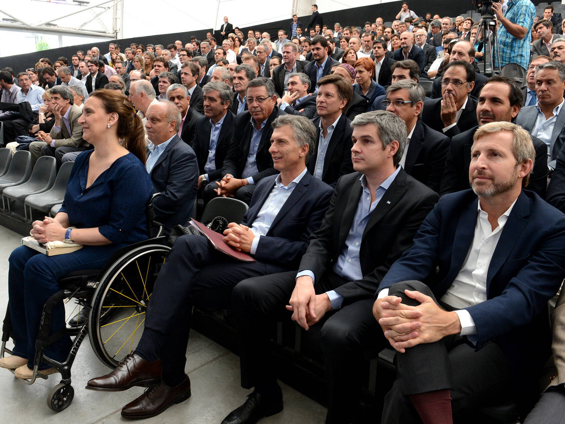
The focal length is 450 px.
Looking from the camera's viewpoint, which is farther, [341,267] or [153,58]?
[153,58]

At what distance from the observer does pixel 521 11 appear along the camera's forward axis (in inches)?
161

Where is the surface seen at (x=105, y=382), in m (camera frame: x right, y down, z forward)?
(-0.71, 0.69, 1.83)

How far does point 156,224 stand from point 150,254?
268 mm

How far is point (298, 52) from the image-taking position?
289 inches

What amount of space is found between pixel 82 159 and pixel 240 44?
9567mm

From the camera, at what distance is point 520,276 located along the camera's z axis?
58.8 inches

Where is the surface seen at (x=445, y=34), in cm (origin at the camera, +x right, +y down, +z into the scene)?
(280, -304, 768)

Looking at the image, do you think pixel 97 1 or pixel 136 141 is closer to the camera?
pixel 136 141

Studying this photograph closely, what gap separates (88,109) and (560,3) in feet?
36.7

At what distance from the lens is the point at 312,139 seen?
246 cm

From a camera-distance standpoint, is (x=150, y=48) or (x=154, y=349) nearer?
(x=154, y=349)

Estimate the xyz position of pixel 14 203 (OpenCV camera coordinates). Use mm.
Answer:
(-2830, -86, 4795)

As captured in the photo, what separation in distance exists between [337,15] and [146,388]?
1403 centimetres

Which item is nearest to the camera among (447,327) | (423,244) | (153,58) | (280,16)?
(447,327)

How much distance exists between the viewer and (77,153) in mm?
4555

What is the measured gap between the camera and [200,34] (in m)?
16.0

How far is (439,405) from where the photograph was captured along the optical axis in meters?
1.32

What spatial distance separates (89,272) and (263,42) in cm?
747

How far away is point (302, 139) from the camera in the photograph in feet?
7.78

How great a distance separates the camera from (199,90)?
18.2ft

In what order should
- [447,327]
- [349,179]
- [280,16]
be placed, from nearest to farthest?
1. [447,327]
2. [349,179]
3. [280,16]

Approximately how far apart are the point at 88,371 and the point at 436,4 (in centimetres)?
1227
